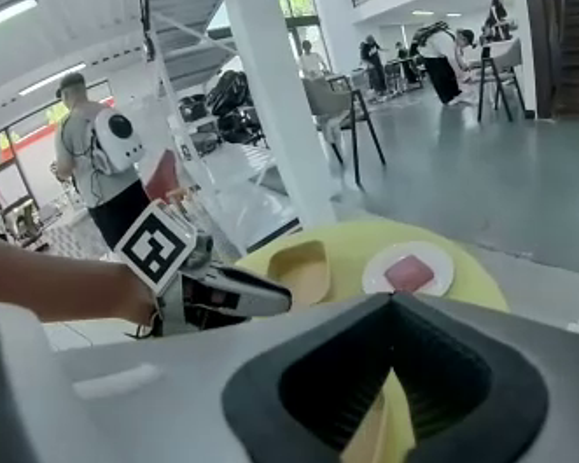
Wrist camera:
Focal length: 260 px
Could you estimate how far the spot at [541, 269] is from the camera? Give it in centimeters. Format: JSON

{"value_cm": 64.5}

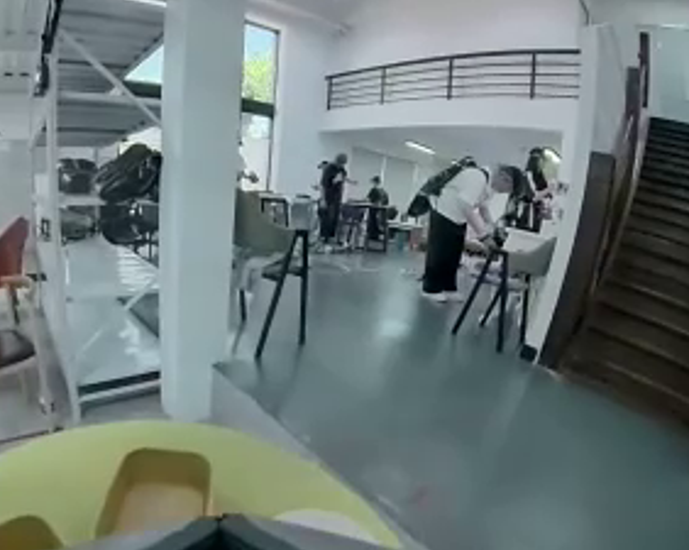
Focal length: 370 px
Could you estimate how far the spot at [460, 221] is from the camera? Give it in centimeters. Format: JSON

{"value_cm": 345.1}

